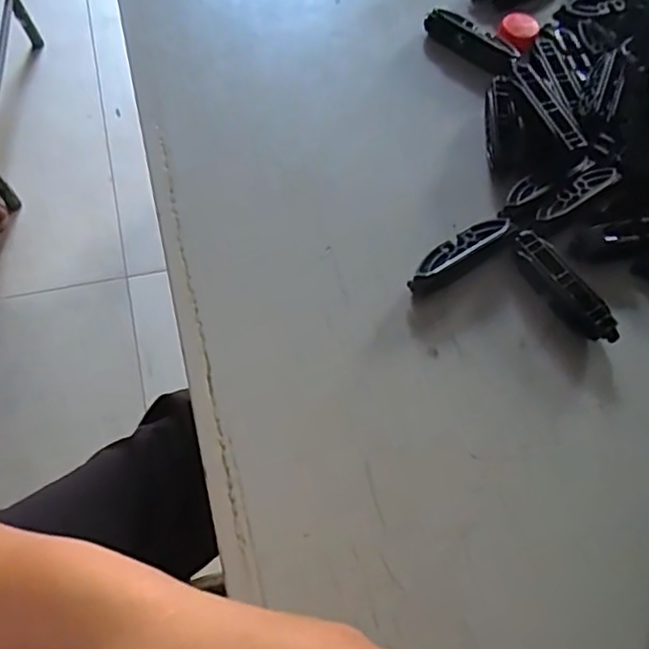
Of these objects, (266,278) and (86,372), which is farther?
(86,372)

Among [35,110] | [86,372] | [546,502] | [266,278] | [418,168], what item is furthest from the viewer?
[35,110]

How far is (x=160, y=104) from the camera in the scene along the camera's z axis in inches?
16.44

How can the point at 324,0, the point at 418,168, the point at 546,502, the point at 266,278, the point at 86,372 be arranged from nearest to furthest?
the point at 546,502 → the point at 266,278 → the point at 418,168 → the point at 324,0 → the point at 86,372

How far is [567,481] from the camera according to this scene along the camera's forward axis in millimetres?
328

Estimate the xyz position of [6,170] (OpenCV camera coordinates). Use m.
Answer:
(-0.551, -0.266, 1.088)

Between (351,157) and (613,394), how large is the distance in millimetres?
223

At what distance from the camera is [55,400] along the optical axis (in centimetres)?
94.2

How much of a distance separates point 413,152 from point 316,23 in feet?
0.452

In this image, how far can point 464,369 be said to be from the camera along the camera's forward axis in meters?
0.353

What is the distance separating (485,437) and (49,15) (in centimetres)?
129.0

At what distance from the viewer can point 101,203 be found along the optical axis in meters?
1.062

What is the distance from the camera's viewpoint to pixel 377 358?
1.143ft

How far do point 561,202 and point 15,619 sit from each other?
0.357 metres

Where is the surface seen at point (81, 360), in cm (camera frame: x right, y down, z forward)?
(-36.8, 5.5, 95.4)

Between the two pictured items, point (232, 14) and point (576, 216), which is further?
point (232, 14)

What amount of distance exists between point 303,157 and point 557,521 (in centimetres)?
27.2

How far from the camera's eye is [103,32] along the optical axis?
122.3cm

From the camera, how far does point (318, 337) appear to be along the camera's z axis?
0.352 m

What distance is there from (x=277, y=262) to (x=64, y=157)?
0.885 meters

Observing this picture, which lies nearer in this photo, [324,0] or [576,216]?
[576,216]

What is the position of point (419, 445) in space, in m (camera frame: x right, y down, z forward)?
(0.050, 0.063, 0.328)

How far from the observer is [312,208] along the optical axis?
0.398 meters
